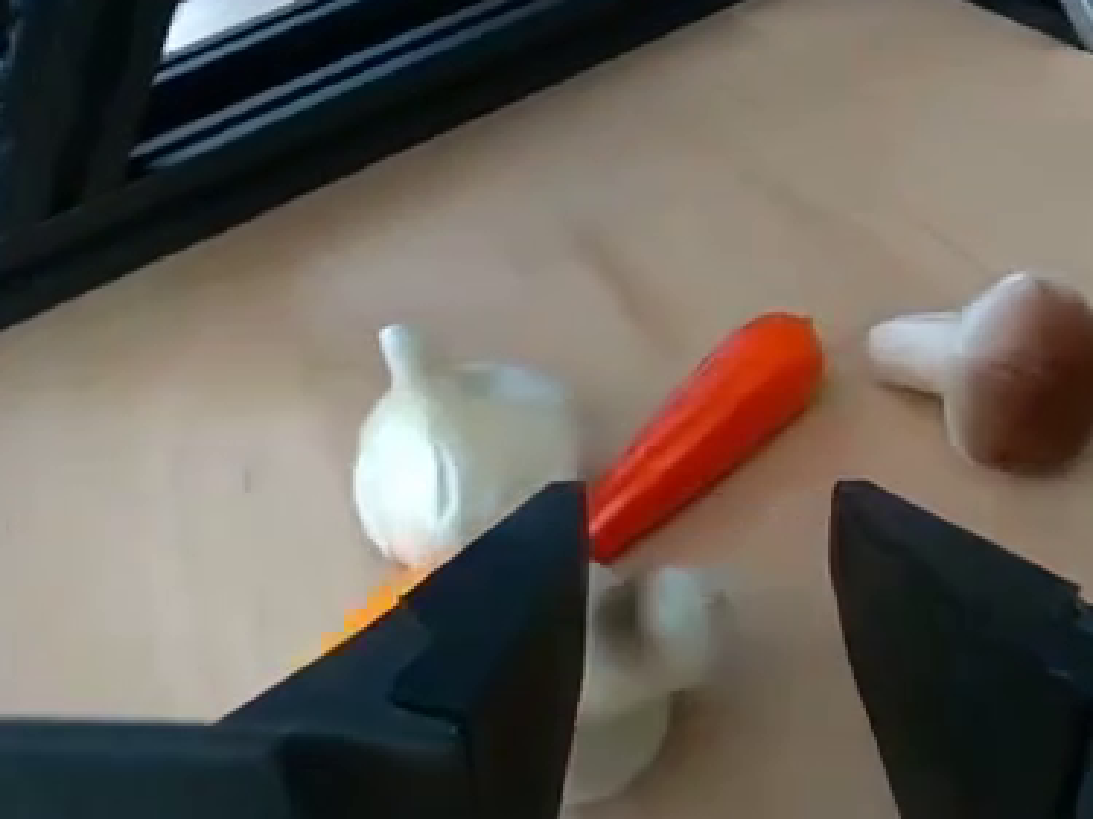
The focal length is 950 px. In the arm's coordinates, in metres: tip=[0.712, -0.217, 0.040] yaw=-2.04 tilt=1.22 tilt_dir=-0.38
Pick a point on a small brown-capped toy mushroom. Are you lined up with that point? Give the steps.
Small brown-capped toy mushroom: at (1009, 354)
Where the gripper would land if lowered straight down: (752, 659)
Error right in the picture ~ 0.040 m
Error up in the picture ~ 0.025 m
Picture right, in the arm's axes = (cos(yaw), sin(yaw)) = (cos(-2.04), sin(-2.04)) = (-0.452, -0.892)
Picture up, in the arm's axes = (-sin(yaw), cos(yaw)) = (0.892, -0.452)
Move = error right * picture right + error up * picture up = 0.040 * (-0.452, -0.892) + 0.025 * (0.892, -0.452) = (0.004, -0.047) m
Goal = tip + move = (0.712, -0.217) + (0.004, -0.047) = (0.716, -0.264) m
Length of the move = sqrt(0.004**2 + (-0.047)**2) = 0.047 m
Lined up (within 0.02 m)? 0.047 >= 0.02, so no
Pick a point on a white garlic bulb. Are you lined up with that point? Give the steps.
White garlic bulb: at (470, 424)
Where the gripper would land if lowered straight down: (752, 659)
Error right in the picture ~ -0.034 m
Error up in the picture ~ 0.027 m
Picture right, in the arm's axes = (cos(yaw), sin(yaw)) = (cos(-2.04), sin(-2.04)) = (-0.452, -0.892)
Picture up, in the arm's axes = (-sin(yaw), cos(yaw)) = (0.892, -0.452)
Move = error right * picture right + error up * picture up = -0.034 * (-0.452, -0.892) + 0.027 * (0.892, -0.452) = (0.039, 0.018) m
Goal = tip + move = (0.712, -0.217) + (0.039, 0.018) = (0.751, -0.199) m
Length of the move = sqrt(0.039**2 + 0.018**2) = 0.043 m
Lined up (within 0.02 m)? 0.043 >= 0.02, so no
